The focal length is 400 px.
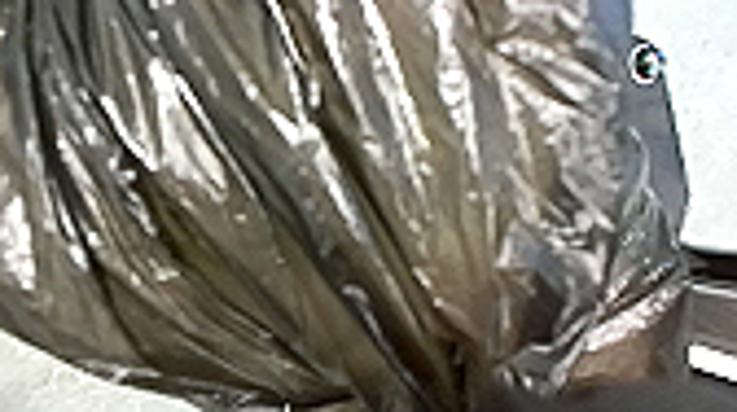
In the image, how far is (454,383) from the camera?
0.430 ft

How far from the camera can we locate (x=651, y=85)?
1.758 feet
